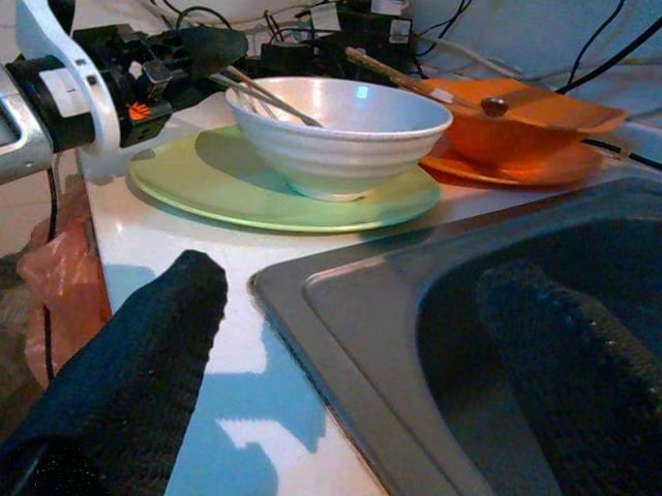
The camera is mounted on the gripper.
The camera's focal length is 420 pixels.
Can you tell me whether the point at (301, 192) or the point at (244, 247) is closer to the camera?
the point at (244, 247)
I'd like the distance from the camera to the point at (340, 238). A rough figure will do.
10 inches
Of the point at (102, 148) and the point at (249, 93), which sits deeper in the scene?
the point at (249, 93)
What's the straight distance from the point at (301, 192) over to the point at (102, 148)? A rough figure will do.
5 inches
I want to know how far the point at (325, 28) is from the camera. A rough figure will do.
27 inches
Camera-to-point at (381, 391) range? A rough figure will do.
7 inches
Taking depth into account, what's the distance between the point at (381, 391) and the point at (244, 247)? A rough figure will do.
5 inches
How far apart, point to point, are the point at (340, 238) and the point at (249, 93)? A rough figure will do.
5 inches
